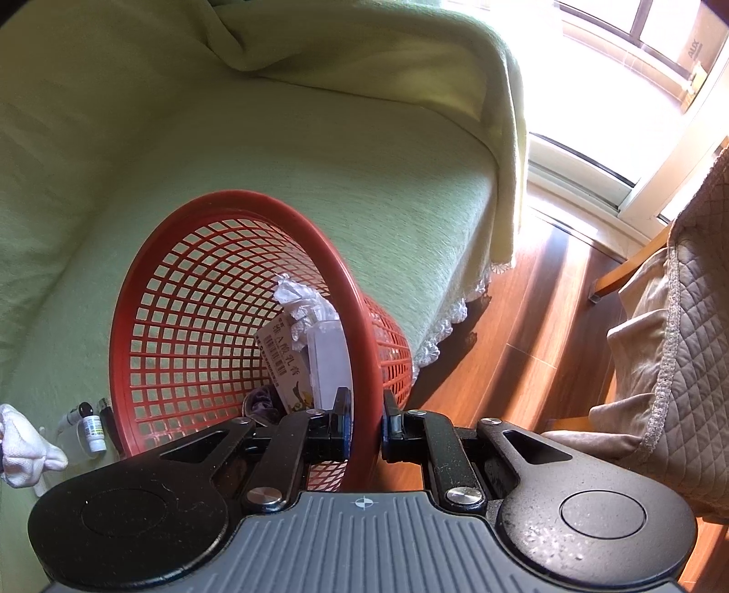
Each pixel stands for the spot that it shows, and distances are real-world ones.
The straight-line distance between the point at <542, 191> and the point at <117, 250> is ninety-eight centimetres.
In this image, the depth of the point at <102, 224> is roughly forty-five centimetres.
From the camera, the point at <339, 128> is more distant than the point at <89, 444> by twelve centimetres.
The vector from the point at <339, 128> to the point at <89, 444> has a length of fifty-six centimetres.
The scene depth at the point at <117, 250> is forty-three centimetres.
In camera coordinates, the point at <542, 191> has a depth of seventy-nine centimetres.
